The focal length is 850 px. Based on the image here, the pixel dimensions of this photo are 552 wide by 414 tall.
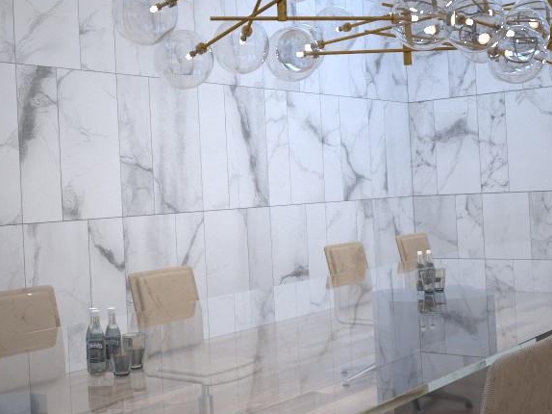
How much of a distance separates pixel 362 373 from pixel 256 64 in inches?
77.3

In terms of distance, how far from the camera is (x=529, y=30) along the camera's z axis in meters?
3.97

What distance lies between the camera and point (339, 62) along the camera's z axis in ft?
33.2

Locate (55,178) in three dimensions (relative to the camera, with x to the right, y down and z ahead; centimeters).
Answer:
(-178, -23, 696)

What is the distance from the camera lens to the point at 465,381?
4.34 meters

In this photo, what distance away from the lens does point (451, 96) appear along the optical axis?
430 inches

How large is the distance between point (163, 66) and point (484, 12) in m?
1.49

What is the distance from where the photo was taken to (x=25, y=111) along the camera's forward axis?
675cm

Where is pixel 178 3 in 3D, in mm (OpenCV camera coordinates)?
(-924, -1929, 8065)

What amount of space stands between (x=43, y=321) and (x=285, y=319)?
1.25m

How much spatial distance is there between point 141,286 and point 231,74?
4239 mm

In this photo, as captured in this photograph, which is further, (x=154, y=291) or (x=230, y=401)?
(x=154, y=291)

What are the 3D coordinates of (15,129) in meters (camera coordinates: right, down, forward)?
(-2.02, -0.60, 6.68)

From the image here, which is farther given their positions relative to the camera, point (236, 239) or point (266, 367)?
point (236, 239)

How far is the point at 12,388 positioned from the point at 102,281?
462 cm

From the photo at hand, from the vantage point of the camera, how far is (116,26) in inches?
144

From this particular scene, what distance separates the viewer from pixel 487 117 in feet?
34.9

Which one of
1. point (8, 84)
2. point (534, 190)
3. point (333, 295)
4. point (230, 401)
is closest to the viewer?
point (230, 401)

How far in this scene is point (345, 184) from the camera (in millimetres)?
10142

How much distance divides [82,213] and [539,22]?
4.24 m

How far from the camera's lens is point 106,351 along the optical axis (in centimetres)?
288

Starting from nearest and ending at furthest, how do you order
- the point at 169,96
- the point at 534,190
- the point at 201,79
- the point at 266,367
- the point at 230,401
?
the point at 230,401
the point at 266,367
the point at 201,79
the point at 169,96
the point at 534,190

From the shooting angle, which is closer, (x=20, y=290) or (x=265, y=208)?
(x=20, y=290)
